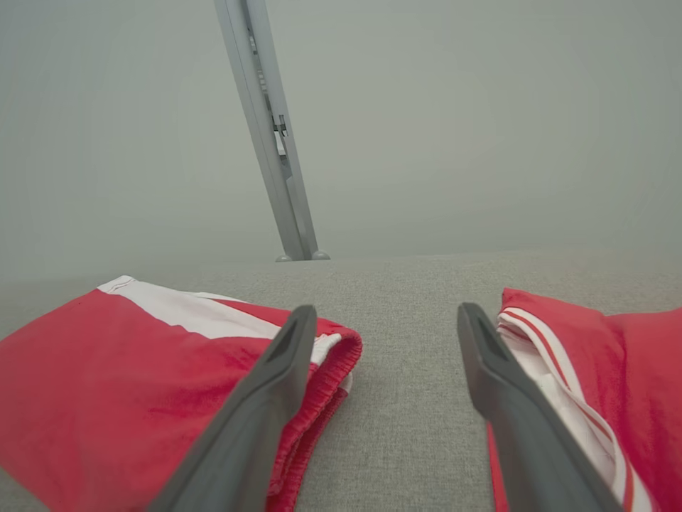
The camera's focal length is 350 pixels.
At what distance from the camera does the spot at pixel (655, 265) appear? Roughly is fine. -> 12 in
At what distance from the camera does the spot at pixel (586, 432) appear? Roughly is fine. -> 5 in
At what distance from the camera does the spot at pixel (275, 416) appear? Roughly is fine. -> 3 in
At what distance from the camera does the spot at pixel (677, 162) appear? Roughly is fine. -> 21 in
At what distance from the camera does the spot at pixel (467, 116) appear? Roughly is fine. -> 24 in
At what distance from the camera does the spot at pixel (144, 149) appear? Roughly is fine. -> 29 in
